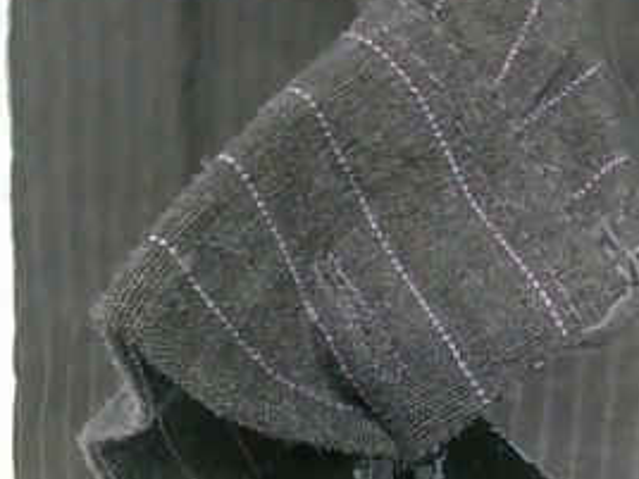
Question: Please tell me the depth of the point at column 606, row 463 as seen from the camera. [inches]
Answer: ~13.2 inches.

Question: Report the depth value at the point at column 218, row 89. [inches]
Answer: ~14.7 inches.

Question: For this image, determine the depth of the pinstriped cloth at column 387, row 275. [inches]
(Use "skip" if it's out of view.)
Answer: ~4.1 inches.

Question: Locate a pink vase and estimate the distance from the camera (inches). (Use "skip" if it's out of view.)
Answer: skip

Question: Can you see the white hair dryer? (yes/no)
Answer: No.

